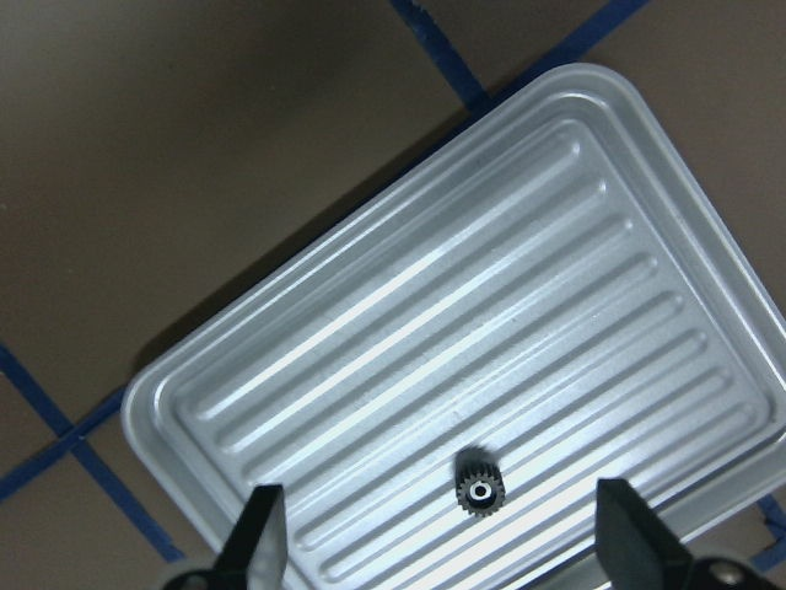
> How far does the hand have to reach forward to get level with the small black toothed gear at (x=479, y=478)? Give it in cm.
around 9 cm
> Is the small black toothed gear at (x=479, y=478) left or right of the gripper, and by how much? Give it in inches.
right by 1 in
